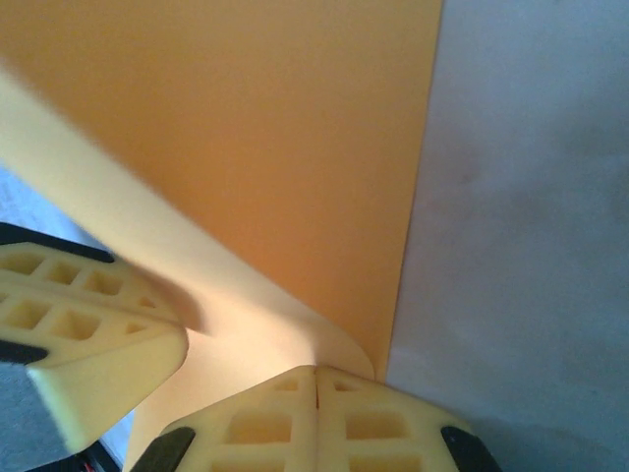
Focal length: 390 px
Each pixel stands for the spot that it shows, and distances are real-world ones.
Distance between the point at <37, 277> and the point at <205, 206> please
Answer in a sentence.
Answer: The point at <205, 206> lies at a distance from the point at <37, 277> of about 57 millimetres.
Which one is deeper in the image, the point at <87, 437> or the point at <172, 306>? Answer in a sentence.
Answer: Of the point at <172, 306> and the point at <87, 437>, the one with the larger depth is the point at <172, 306>.
how far is it the point at <307, 357> to the point at <96, 418>
Answer in a sentence.
Answer: Between the point at <307, 357> and the point at <96, 418>, the distance is 62 millimetres.
From the point at <172, 306>, how far is the point at <87, 437>? Answer in a sentence.
Answer: The direct distance between the point at <172, 306> and the point at <87, 437> works out to 44 millimetres.
